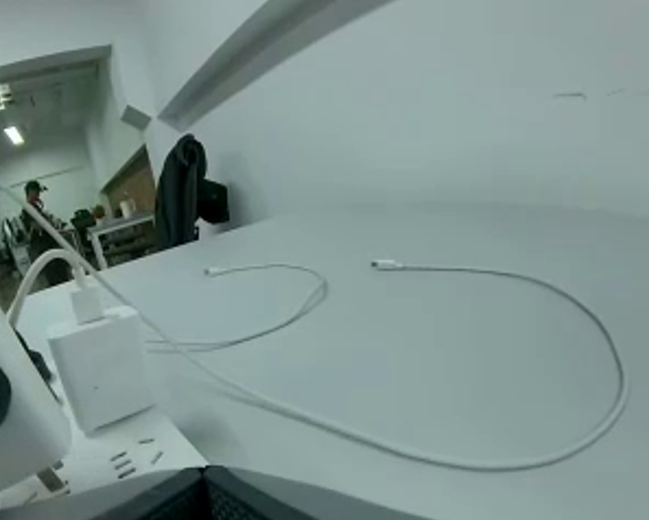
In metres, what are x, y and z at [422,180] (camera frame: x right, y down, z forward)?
(0.308, -0.246, 1.064)

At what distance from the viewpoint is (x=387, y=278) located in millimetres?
398

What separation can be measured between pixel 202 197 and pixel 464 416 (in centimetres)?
174.4

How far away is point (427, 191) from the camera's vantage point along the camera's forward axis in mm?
1064

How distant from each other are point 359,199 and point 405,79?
0.444 metres

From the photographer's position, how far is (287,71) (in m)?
1.339

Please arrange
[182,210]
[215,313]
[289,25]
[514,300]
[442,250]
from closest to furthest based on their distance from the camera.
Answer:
[514,300] → [215,313] → [442,250] → [289,25] → [182,210]

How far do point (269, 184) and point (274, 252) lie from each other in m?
1.155

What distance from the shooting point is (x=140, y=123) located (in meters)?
2.330

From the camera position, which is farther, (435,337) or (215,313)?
(215,313)

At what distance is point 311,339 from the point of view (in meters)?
0.273

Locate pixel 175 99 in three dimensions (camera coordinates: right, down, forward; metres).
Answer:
(-0.889, -1.077, 1.909)

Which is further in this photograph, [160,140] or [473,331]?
[160,140]

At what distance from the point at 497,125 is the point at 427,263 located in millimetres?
633

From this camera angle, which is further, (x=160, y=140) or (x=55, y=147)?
(x=55, y=147)

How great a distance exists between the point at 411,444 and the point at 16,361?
0.180 metres

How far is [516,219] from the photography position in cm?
63.1

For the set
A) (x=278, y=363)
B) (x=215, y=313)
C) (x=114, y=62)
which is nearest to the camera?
(x=278, y=363)

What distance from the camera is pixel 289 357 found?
0.248 meters

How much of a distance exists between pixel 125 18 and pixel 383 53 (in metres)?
2.270

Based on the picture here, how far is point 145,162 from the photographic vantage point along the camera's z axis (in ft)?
11.313

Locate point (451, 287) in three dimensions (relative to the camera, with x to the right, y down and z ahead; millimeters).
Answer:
(132, 26, 352)

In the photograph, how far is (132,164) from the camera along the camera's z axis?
372.0cm
